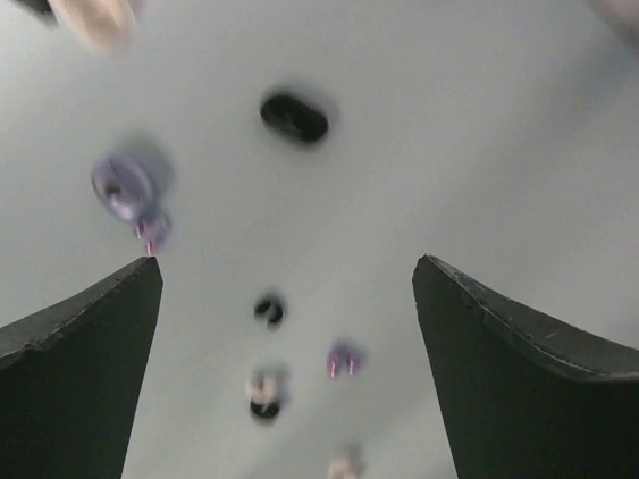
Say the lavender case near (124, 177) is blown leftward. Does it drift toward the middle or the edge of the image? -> the edge
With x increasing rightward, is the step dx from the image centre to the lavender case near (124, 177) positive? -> no
